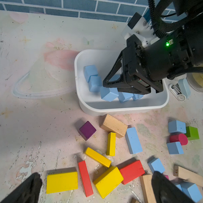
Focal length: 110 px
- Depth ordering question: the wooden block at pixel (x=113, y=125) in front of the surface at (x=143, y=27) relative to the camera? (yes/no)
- No
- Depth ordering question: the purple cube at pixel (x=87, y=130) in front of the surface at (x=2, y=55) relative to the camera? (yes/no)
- Yes
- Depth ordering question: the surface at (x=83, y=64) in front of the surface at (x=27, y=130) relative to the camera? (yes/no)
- No
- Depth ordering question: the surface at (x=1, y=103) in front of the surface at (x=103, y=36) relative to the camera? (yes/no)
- Yes
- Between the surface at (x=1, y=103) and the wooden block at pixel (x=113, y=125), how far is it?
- 27.0 centimeters
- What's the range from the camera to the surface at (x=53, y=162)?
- 23.6 centimeters
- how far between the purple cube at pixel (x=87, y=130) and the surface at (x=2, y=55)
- 30.3 centimeters
